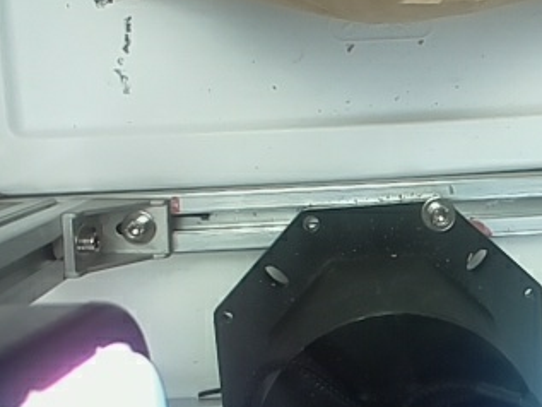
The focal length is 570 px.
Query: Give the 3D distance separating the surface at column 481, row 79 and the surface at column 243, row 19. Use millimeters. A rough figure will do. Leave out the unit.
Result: 116
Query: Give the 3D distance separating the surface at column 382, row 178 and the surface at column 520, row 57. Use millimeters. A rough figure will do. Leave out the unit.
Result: 88
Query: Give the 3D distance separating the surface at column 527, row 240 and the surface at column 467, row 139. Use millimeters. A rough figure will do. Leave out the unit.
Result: 61
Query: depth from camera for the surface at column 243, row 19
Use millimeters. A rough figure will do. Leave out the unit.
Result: 259
